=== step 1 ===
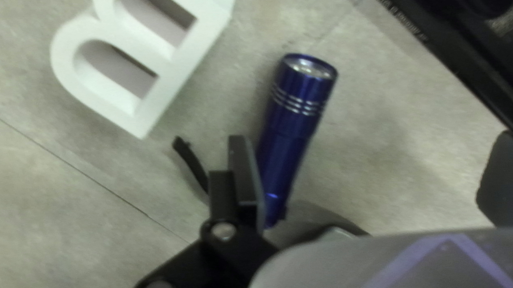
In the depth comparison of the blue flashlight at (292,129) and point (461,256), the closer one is point (461,256).
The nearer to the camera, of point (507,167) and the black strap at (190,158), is point (507,167).
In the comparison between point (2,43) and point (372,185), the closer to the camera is point (2,43).
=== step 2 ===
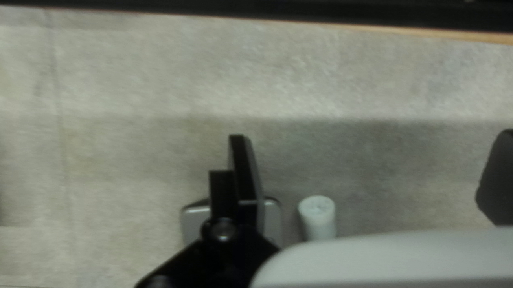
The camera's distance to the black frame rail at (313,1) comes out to 7 in.
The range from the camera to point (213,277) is 4 in.
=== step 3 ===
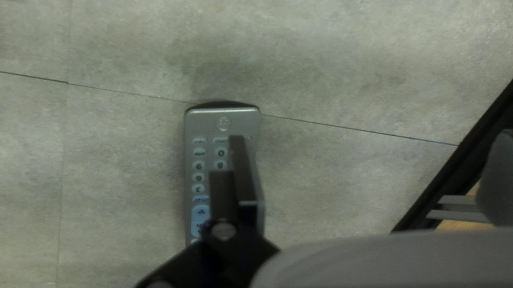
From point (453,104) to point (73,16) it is 11 in.
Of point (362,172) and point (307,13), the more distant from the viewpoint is point (362,172).
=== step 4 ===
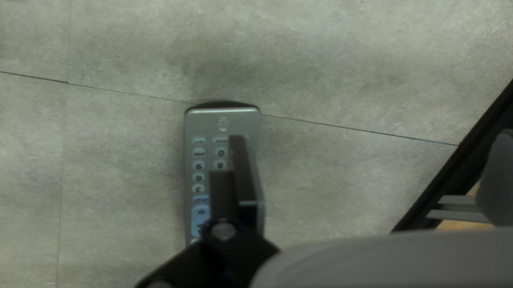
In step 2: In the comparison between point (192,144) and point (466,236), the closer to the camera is point (466,236).
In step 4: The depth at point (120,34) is 10 in.
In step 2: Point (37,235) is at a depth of 9 in.
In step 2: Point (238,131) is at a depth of 8 in.
